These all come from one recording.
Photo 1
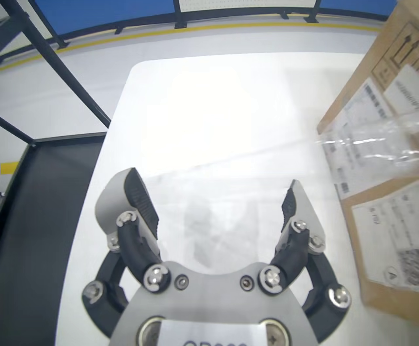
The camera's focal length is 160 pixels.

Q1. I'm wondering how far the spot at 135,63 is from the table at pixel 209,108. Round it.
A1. The real-world distance between the table at pixel 209,108 and the spot at 135,63 is approximately 62 inches.

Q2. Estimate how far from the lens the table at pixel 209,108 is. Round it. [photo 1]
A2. Seen from the camera, the table at pixel 209,108 lies at a depth of 11 inches.

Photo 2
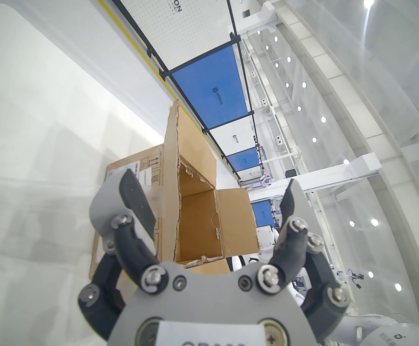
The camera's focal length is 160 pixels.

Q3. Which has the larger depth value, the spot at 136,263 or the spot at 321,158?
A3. Of the two, the spot at 136,263 and the spot at 321,158, the farther is the spot at 321,158.

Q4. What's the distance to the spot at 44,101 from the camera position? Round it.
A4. Looking through the camera, the spot at 44,101 is about 10 inches away.

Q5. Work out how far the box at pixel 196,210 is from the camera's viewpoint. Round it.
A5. The picture puts the box at pixel 196,210 at a depth of 22 inches.

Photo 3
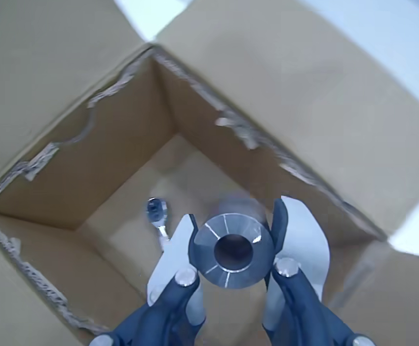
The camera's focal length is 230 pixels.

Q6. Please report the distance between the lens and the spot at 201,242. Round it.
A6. The z-distance from the camera to the spot at 201,242 is 4 inches.

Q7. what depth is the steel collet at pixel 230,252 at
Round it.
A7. The steel collet at pixel 230,252 sits 4 inches from the camera.

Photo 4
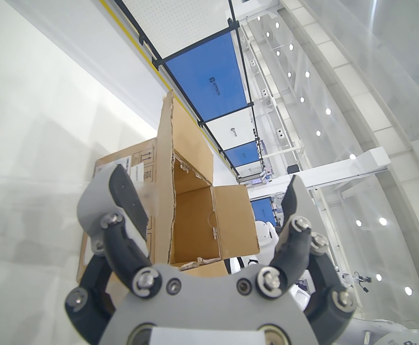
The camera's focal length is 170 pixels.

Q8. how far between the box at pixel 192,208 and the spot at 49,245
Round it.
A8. The distance of the box at pixel 192,208 from the spot at 49,245 is about 15 inches.

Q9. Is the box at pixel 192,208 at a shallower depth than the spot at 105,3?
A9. yes

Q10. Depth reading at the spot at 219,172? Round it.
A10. From where the picture was taken, the spot at 219,172 is about 151 inches away.

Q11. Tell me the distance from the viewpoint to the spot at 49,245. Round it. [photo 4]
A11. In camera coordinates, the spot at 49,245 has a depth of 10 inches.

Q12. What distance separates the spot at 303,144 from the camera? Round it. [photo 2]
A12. The spot at 303,144 has a depth from the camera of 249 inches.

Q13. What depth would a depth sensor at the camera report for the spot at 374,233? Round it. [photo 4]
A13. The z-distance from the camera to the spot at 374,233 is 182 inches.

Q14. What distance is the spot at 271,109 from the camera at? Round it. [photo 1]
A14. Along the camera's viewing axis, the spot at 271,109 is 10 inches out.

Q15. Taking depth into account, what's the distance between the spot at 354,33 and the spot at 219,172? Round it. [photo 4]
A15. Taking depth into account, the spot at 354,33 and the spot at 219,172 are 205 inches apart.

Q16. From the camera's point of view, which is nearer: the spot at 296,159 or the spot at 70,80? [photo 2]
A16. In the comparison between the spot at 296,159 and the spot at 70,80, the closer to the camera is the spot at 70,80.

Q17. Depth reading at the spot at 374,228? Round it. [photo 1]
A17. The estimated depth of the spot at 374,228 from the camera is 5 inches.

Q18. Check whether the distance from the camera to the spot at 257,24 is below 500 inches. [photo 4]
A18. yes

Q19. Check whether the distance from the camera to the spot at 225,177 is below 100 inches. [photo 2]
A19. no

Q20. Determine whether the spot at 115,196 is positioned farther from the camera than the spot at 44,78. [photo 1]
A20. no

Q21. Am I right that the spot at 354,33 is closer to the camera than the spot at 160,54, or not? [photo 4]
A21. no

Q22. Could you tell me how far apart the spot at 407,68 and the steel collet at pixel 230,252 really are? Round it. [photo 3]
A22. The distance separating the spot at 407,68 and the steel collet at pixel 230,252 is roughly 66 inches.

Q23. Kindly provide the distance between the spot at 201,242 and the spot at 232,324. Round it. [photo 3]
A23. distance from the spot at 201,242 to the spot at 232,324 is roughly 10 inches

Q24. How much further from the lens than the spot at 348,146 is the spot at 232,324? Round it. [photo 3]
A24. Relative to the camera, the spot at 232,324 is deeper than the spot at 348,146 by 4 inches.

